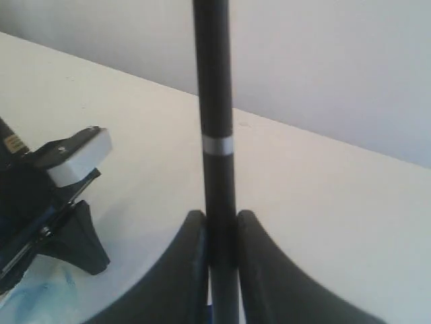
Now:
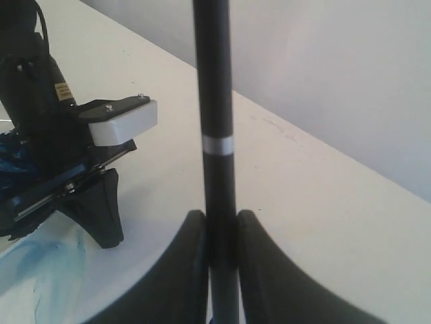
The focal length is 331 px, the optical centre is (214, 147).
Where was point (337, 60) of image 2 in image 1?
[269, 44]
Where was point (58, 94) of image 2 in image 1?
[9, 148]
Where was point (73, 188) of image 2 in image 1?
[48, 230]
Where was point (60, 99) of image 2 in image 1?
[12, 152]
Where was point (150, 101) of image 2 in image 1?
[101, 130]
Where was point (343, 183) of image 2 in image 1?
[299, 157]
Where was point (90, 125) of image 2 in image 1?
[48, 171]
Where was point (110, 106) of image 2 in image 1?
[62, 148]
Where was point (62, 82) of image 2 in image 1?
[11, 134]
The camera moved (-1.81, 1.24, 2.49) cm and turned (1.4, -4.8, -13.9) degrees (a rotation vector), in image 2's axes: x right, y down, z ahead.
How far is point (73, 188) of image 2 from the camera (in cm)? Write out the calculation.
In image 1: (48, 230)
Lens distortion: small
Without the rotation = (48, 230) rotated by (-1.4, 4.8, 13.9) degrees = (65, 197)
Parallax in y = 197 - 188 = 9 px, too small to triangulate
Estimated depth ~ 30.4 cm
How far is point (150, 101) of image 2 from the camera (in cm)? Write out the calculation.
In image 1: (101, 130)
Lens distortion: small
Without the rotation = (101, 130) rotated by (-1.4, 4.8, 13.9) degrees = (137, 116)
Parallax in y = 116 - 101 = 15 px
Pixels from centre = 116 - 147 = -31 px
Depth = (focal length * move down - pixels from centre * move ahead) / parallax = (331 * 1.24 - (-31) * 2.49) / 15 = (410.44 - (-77.19)) / 15 = 487.63 / 15 = 32.5 cm
